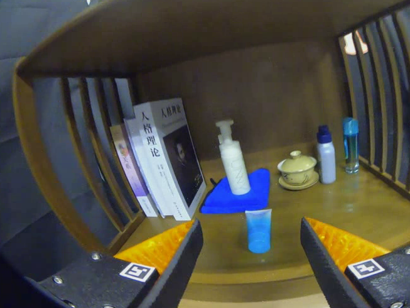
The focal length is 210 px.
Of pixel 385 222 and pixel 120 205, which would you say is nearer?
pixel 385 222

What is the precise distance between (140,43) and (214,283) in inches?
15.93

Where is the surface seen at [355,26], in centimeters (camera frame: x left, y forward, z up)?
(-27.3, 23.6, 27.8)

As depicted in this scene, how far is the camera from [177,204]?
386 millimetres

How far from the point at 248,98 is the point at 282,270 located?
1.331 feet

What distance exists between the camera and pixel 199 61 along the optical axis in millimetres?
450

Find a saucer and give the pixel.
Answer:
(299,185)

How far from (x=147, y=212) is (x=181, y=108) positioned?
280mm

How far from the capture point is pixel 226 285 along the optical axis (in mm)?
216

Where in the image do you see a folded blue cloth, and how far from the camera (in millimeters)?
[242, 198], 395 millimeters

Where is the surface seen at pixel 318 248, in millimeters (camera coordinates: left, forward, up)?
(-60, 93, -64)

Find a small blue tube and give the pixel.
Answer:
[259,231]

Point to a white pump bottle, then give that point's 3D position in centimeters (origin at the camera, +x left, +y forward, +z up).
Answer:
(232, 159), at (-5.5, 40.0, -1.2)

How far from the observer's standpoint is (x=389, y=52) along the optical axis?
17.9 cm

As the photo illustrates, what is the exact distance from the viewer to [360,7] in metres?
0.15

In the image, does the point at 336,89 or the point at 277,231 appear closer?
the point at 277,231

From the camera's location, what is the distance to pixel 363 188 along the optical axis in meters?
0.30

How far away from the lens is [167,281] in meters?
0.08

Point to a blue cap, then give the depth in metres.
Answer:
(324, 136), 0.347 metres

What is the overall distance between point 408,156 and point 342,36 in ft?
1.08

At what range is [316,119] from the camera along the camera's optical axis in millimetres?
438

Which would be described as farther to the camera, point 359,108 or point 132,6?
point 359,108

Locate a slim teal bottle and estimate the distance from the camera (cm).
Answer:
(350, 145), 35.7 cm
